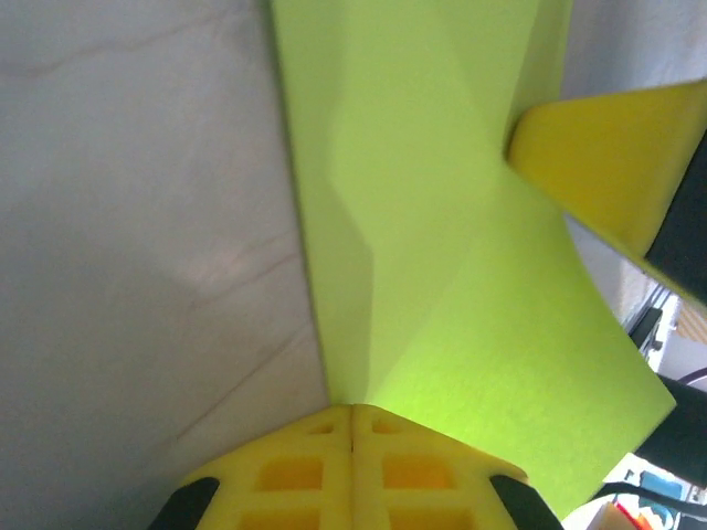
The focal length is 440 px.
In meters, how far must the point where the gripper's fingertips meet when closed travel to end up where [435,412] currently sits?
0.036

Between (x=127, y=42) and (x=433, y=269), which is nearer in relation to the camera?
(x=127, y=42)

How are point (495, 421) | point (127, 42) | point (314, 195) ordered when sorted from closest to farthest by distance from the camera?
point (127, 42) → point (314, 195) → point (495, 421)

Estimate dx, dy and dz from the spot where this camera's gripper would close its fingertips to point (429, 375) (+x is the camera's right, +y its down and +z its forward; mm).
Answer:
(20, -7, 19)

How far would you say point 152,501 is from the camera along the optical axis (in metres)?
0.064

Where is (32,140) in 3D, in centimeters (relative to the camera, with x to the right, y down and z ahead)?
(-3.1, -1.2, 4.2)

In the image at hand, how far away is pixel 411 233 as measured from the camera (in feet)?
0.294

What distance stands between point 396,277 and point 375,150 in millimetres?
27

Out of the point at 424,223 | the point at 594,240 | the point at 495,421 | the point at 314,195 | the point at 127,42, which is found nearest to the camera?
the point at 127,42

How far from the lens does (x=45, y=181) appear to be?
43 mm

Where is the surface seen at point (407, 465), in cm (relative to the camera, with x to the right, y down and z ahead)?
(1.0, 3.3, 7.1)

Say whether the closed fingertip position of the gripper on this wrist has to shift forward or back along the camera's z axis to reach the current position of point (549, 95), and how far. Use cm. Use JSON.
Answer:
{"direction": "forward", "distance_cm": 2.3}

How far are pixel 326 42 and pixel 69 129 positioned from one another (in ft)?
0.119

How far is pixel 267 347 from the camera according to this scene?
72 millimetres

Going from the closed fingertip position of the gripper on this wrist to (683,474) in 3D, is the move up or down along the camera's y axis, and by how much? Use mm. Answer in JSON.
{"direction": "down", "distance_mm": 98}

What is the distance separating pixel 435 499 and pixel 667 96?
8.2 cm

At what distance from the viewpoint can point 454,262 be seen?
0.343 feet

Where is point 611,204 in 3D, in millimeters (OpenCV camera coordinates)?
(54, -13, 88)

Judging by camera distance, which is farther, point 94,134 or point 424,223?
point 424,223

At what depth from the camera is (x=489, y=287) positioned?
0.122m

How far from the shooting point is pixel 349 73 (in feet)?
0.218

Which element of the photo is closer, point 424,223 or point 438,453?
point 438,453

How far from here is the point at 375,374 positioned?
9.5cm

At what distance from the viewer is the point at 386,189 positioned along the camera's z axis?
80 mm

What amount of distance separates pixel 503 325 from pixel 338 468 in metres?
0.086

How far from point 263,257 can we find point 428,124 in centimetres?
4.2

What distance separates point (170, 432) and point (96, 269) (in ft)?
0.090
